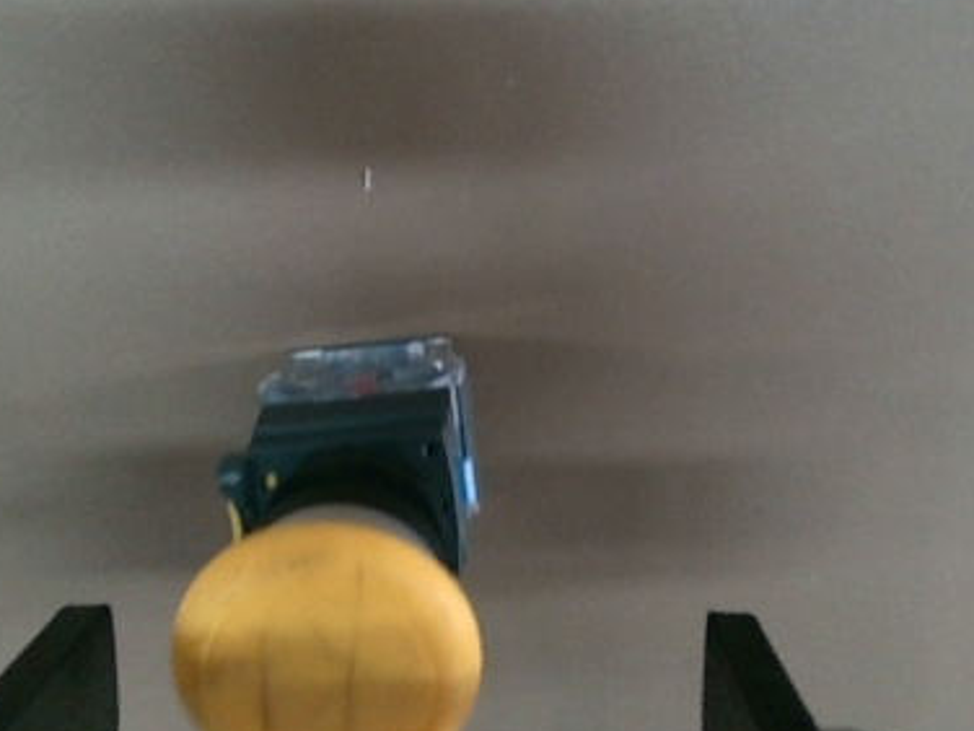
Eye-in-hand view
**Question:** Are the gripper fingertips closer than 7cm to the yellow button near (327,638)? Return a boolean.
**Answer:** true

